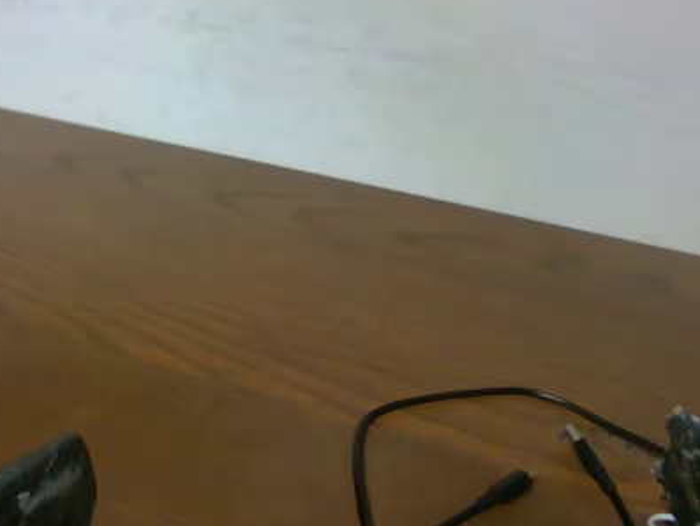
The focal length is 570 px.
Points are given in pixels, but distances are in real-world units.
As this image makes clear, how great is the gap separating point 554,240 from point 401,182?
175 millimetres

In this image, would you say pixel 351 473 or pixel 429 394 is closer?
pixel 351 473

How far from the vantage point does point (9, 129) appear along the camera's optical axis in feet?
2.33

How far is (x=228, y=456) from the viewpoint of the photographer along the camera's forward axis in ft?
1.00

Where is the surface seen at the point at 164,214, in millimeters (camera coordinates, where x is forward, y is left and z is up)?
(545, 174, 45)

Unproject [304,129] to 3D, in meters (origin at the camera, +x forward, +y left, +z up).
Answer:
(0.642, 0.050, 0.148)

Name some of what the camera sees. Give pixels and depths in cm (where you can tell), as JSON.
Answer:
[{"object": "white wall", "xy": [510, 89], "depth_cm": 55.2}, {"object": "black cable", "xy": [360, 463]}, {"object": "plug", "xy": [505, 488], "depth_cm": 29.7}]

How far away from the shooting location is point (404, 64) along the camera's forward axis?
22.59 inches

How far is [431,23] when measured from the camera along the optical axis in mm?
549

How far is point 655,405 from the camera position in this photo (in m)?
0.37

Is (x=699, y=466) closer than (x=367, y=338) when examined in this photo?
Yes

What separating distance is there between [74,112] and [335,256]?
17.88 inches

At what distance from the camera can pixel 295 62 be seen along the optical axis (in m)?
0.61

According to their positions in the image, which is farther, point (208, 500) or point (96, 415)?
point (96, 415)

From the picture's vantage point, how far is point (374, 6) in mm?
559

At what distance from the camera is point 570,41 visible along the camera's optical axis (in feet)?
1.70

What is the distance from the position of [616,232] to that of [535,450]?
1.098ft

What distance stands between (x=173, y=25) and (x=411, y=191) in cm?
32.0
